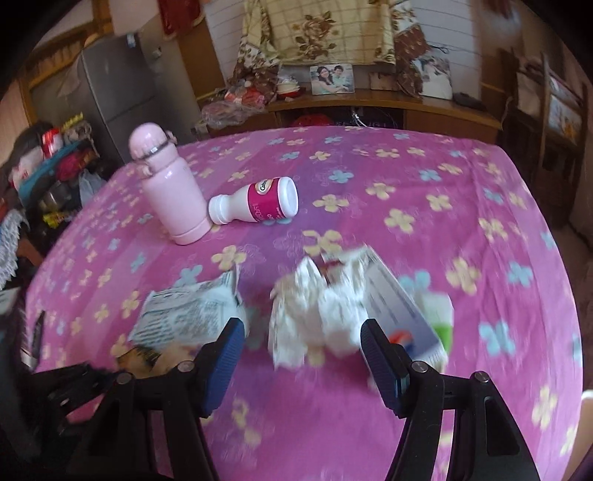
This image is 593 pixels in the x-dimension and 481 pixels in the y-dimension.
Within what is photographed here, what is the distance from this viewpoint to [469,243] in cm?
20.1

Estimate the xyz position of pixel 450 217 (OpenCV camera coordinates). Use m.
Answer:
(0.184, -0.054, 0.231)

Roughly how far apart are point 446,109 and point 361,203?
1.048 metres

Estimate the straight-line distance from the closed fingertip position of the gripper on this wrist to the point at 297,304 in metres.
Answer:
0.026

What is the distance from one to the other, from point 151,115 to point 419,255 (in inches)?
78.86

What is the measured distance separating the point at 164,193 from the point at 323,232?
0.628 feet

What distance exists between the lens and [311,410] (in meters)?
0.137

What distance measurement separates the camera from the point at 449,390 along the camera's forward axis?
61 millimetres

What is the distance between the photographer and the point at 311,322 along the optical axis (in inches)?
5.68

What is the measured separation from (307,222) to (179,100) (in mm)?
2108

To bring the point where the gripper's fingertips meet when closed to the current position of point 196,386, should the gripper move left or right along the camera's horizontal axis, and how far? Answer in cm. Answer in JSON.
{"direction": "left", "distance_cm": 3.9}

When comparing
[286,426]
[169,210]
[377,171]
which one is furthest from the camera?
[377,171]

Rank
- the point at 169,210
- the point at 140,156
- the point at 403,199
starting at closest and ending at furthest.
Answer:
the point at 140,156 → the point at 169,210 → the point at 403,199

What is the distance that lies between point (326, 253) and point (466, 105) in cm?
137.0

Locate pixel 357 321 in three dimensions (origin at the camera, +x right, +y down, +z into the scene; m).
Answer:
(0.035, 0.037, 0.134)

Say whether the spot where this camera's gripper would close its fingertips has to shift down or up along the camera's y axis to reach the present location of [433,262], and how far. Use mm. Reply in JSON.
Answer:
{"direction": "up", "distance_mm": 35}

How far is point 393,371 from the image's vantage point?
0.073 m

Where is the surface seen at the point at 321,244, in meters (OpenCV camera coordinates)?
(0.022, -0.017, 0.238)

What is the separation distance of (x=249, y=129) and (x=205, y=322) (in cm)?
132.9

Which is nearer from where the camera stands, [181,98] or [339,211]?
[339,211]

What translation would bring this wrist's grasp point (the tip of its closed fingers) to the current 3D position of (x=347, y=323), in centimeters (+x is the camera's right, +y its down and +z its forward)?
(2.8, 0.2, 0.5)

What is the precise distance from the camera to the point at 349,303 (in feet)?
0.465

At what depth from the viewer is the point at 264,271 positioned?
9.01 inches

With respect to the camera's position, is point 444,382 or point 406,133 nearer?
point 444,382

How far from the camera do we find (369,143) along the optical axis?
0.394 metres

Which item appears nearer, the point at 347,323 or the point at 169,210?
the point at 347,323

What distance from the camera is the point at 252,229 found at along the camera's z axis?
27.6 centimetres
